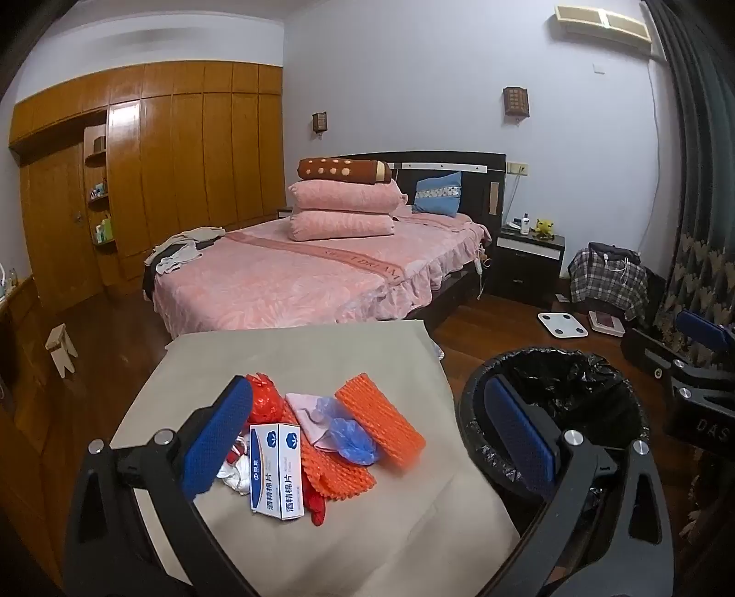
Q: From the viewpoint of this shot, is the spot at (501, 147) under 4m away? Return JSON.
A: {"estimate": true}
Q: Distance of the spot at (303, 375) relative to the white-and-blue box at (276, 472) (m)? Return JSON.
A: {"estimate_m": 0.25}
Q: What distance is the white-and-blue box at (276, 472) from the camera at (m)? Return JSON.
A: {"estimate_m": 0.23}
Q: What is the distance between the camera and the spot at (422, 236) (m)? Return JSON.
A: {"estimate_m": 1.64}
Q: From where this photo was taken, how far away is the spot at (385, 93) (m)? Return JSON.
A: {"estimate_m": 2.22}
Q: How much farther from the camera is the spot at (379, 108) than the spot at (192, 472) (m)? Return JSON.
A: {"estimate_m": 2.27}
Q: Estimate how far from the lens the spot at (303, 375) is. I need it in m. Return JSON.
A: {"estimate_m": 0.48}
